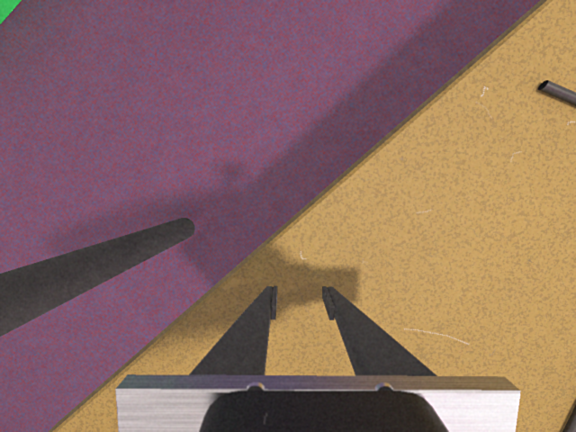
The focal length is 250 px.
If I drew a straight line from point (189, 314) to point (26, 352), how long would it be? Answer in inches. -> 62.7 in
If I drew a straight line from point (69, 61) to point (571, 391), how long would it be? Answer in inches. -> 59.7 in
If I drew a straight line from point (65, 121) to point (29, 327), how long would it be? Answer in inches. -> 36.4 in
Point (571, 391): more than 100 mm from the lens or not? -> yes
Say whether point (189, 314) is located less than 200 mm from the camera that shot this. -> yes
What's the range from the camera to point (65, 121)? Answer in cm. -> 102.1 cm
